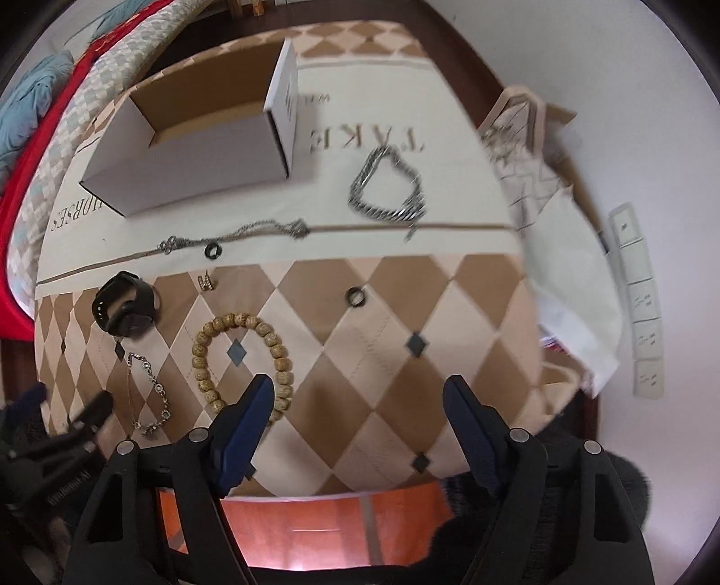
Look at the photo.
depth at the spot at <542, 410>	168 millimetres
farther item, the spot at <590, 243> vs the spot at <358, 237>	the spot at <590, 243>
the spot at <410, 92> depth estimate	217 millimetres
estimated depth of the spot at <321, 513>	541 millimetres
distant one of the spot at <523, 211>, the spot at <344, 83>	the spot at <523, 211>
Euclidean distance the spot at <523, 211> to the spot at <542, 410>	446 millimetres
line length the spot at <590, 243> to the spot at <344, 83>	587 millimetres
